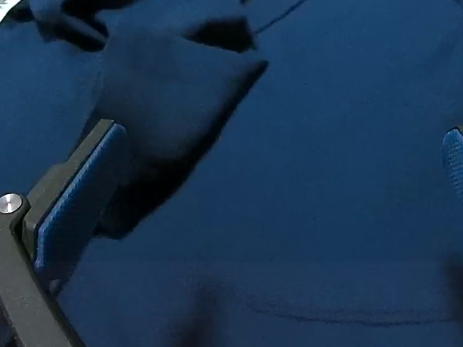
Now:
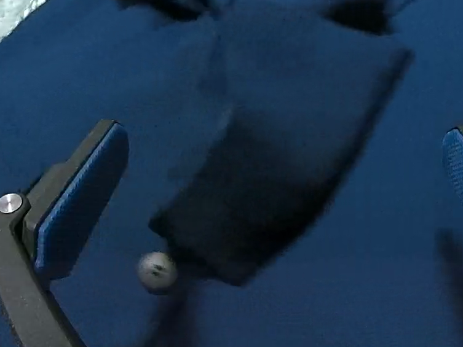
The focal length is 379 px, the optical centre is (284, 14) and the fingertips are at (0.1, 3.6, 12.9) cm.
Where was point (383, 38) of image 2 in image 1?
[246, 53]
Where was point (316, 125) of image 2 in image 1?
[174, 130]
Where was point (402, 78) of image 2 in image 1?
[252, 87]
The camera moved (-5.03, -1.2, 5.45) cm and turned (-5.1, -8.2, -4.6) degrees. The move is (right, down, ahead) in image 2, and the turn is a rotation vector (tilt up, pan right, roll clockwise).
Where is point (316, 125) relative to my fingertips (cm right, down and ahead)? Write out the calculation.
Same point in image 1: (174, 130)
Lens distortion: too large to triangulate
Depth ≈ 16.4 cm
Right of the camera ≈ 1.4 cm
Down from the camera ≈ 5.0 cm
From the fingertips = (right, down, depth) - fingertips = (1.4, 5.0, 16.4) - (0.1, 3.6, 12.9) = (1.3, 1.4, 3.5) cm
Would the fingertips close on that exact spot? no
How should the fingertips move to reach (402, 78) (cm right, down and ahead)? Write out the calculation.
Same point in image 1: (252, 87)
Lens distortion: small
With the camera's turn undone = (252, 87) rotated by (5.1, 8.2, 4.6) degrees = (302, 52)
Parallax in x = 302 - 402 = -100 px
Pixels from centre = 302 - 284 = 18 px
Depth = (focal length · move right - pixels from centre · move ahead) / parallax = (379 · (-5.03) - 18 · 5.45) / (-100) = (-1906.37 - 98.1) / (-100) = -2004.47 / (-100) = 20.0 cm
Right of the camera ≈ 6.5 cm
Down from the camera ≈ 3.6 cm
From the fingertips = (right, down, depth) - fingertips = (6.5, 3.6, 20.0) - (0.1, 3.6, 12.9) = (6.4, 0.0, 7.1) cm
Would the fingertips close on that exact spot? no
